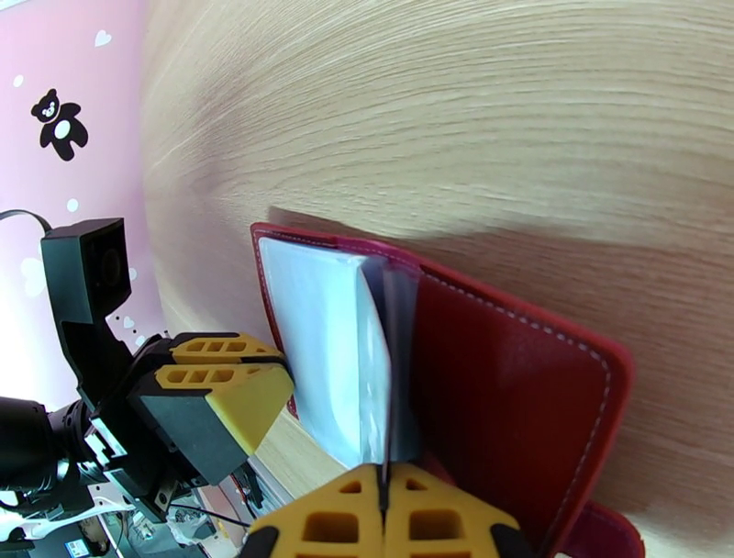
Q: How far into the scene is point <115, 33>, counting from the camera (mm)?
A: 423 millimeters
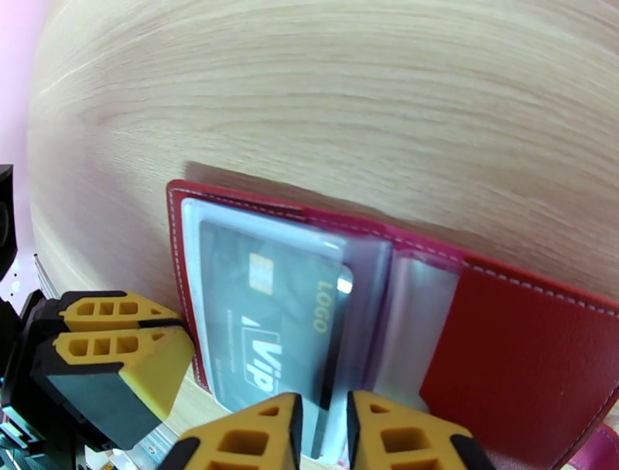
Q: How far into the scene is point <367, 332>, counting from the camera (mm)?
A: 83 millimeters
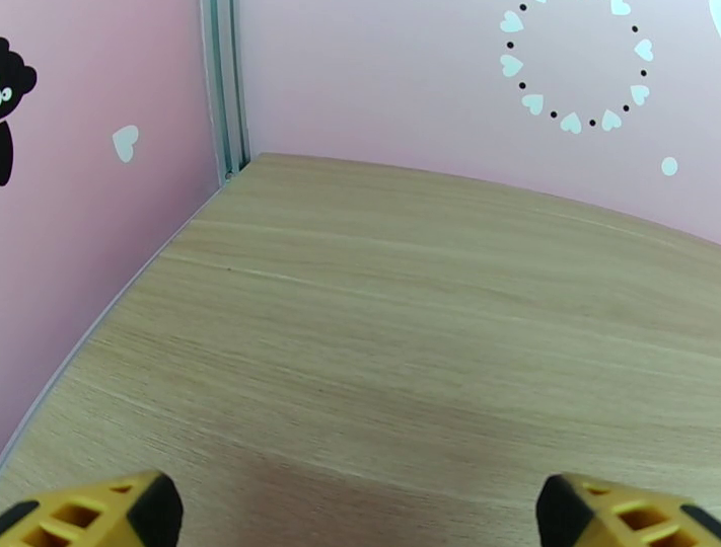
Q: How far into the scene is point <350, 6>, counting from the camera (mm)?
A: 362 millimeters
